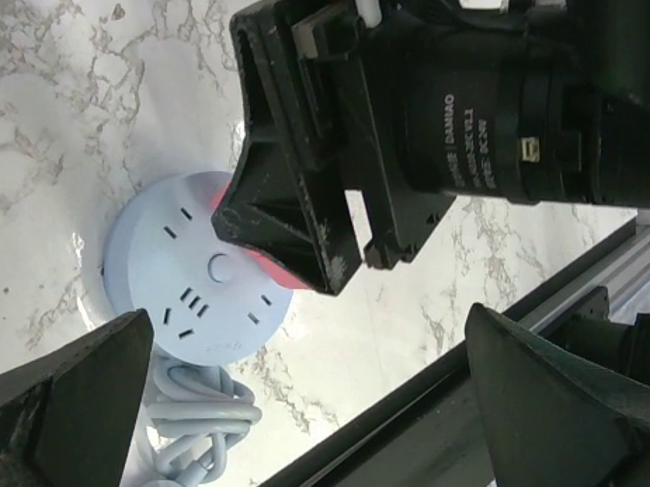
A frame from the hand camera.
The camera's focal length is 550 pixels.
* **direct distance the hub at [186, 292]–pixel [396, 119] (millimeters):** 148
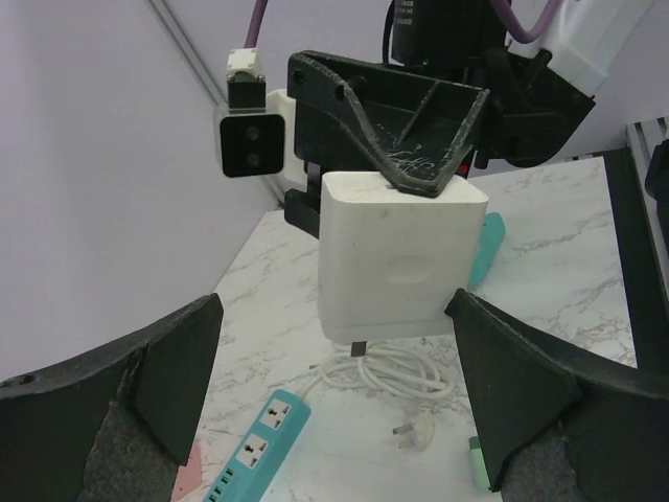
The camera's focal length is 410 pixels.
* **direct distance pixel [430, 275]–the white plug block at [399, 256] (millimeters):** 14
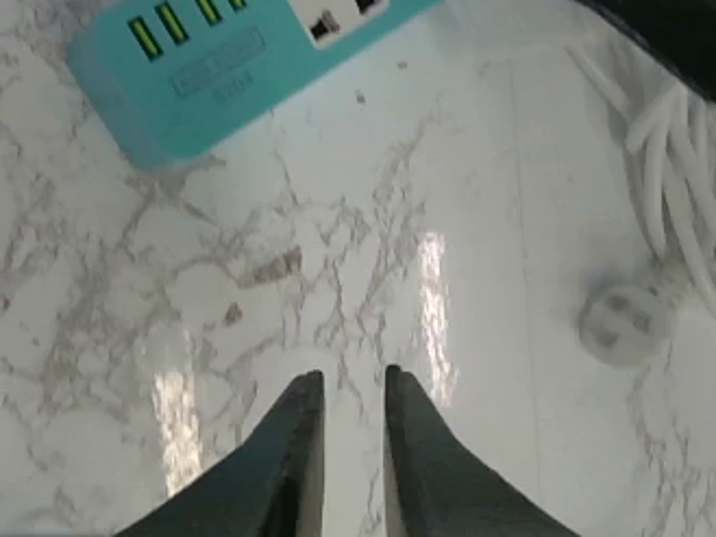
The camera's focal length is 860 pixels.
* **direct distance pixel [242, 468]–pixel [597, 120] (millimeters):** 309
